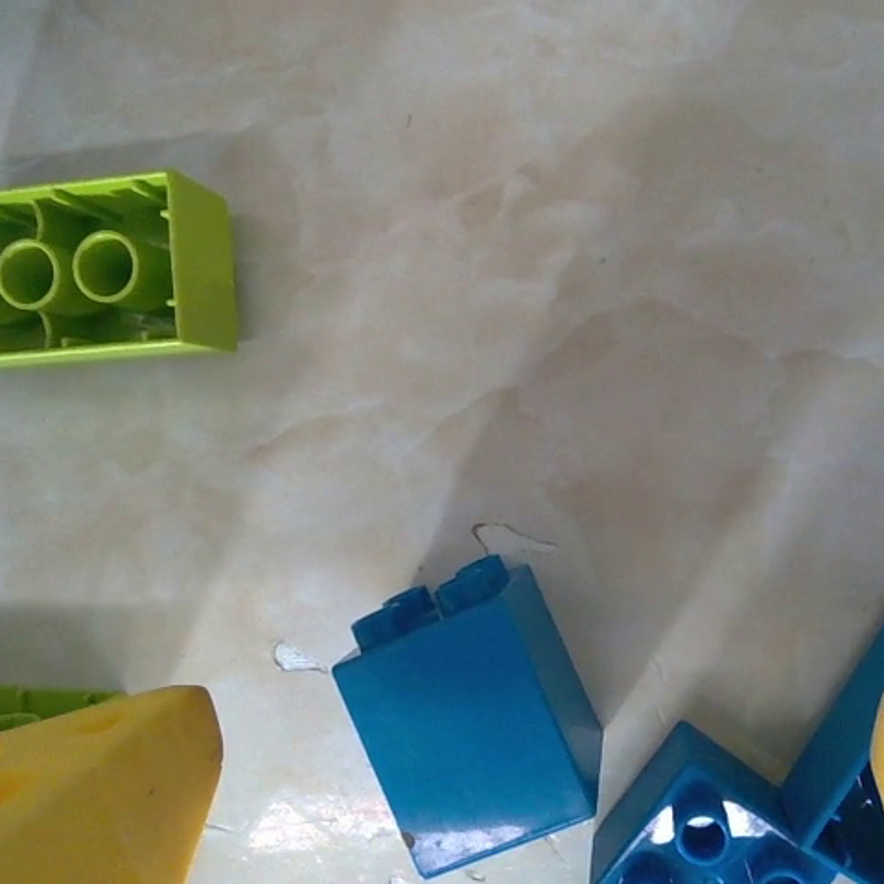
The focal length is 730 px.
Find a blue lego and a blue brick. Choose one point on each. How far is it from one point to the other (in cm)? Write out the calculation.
Blue lego: pixel (463, 691), depth ~ 11.7 cm
Blue brick: pixel (700, 818), depth ~ 12.3 cm
Offset in the image plane ~ 4.7 cm
Depth offset = 12.3 - 11.7 = 0.6 cm
Distance = sqrt(offset in the image plane**2 + depth offset**2) = sqrt(4.7**2 + 0.6**2) = 4.7 cm
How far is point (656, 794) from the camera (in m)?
0.130
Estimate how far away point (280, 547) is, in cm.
15.2
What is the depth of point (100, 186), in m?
0.133
